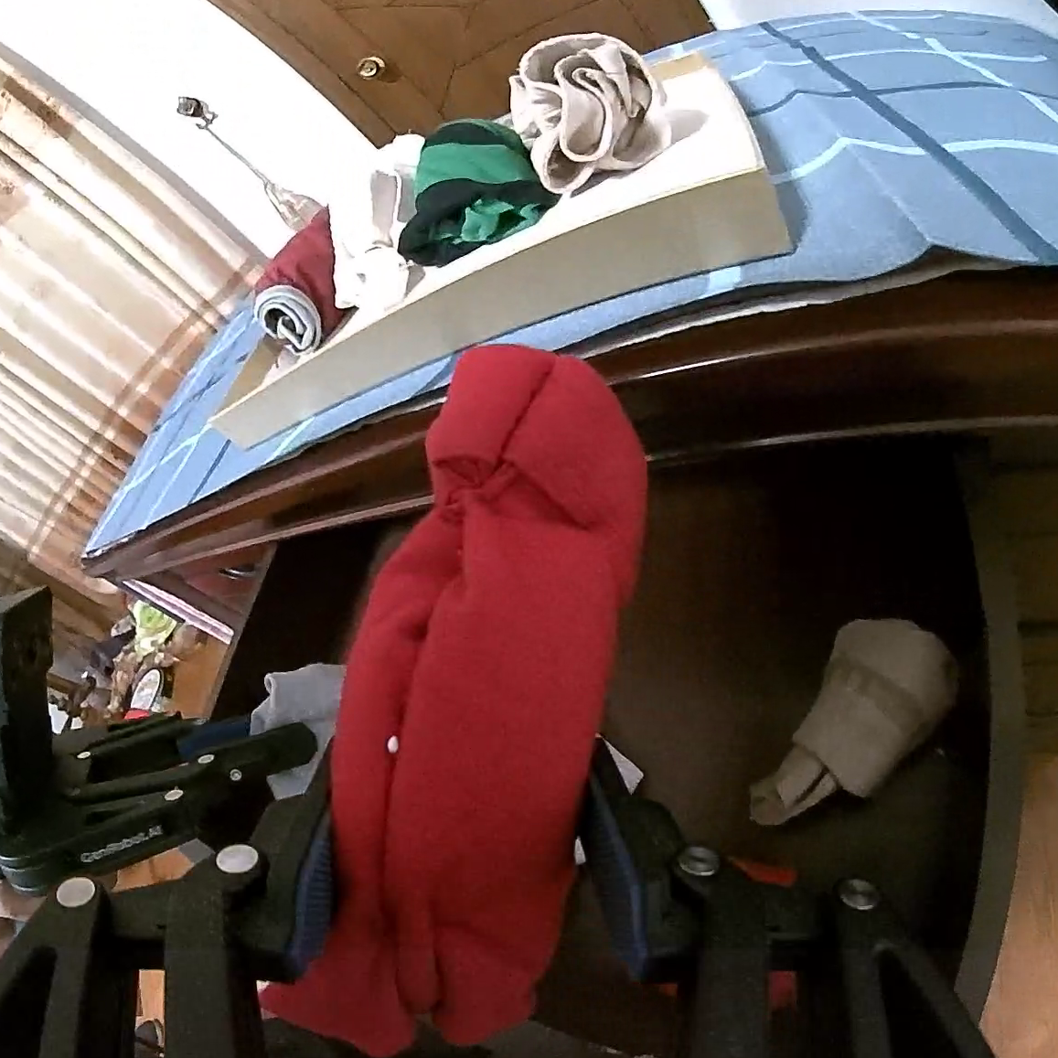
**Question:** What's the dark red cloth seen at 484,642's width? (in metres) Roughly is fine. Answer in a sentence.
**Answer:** Edge to edge, the dark red cloth seen at 484,642 spans 0.05 metres.

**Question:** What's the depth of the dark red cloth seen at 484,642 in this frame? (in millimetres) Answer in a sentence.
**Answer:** From the viewpoint of this photo, the dark red cloth seen at 484,642 is 96 millimetres away.

